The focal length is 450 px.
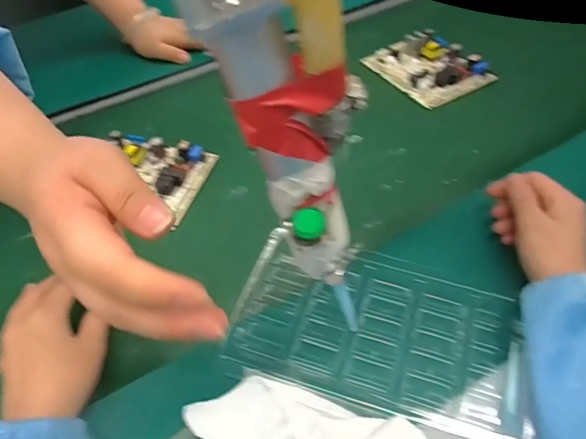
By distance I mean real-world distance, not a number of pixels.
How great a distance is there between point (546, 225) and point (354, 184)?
19.9 centimetres

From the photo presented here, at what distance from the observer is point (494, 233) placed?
0.407m

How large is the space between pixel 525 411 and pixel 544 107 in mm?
407

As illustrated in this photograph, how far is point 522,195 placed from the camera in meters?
0.379

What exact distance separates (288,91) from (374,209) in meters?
0.309

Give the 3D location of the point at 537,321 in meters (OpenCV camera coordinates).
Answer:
(0.168, 0.070, 0.312)

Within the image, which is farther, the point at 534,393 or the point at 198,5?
the point at 534,393

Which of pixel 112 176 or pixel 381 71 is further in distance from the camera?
pixel 381 71

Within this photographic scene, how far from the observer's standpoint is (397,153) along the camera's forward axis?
0.525m

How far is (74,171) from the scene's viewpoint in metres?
0.211

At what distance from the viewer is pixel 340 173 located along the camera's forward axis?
0.512 m

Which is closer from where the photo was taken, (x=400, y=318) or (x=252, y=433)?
(x=252, y=433)

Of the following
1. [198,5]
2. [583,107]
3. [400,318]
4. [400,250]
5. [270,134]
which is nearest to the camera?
[198,5]

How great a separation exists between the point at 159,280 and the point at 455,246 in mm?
299

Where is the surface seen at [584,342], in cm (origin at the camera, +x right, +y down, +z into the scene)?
(18.9, 8.0, 29.4)

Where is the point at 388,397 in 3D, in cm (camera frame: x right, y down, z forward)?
(6.6, 12.4, 31.2)

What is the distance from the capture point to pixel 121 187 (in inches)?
8.43

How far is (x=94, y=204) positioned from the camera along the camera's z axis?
206 millimetres

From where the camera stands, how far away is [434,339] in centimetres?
35.0

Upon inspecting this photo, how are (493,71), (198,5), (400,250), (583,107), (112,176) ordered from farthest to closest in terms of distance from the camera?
(493,71) > (583,107) > (400,250) > (112,176) > (198,5)

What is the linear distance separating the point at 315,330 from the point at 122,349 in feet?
0.556

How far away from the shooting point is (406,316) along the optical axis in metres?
0.348
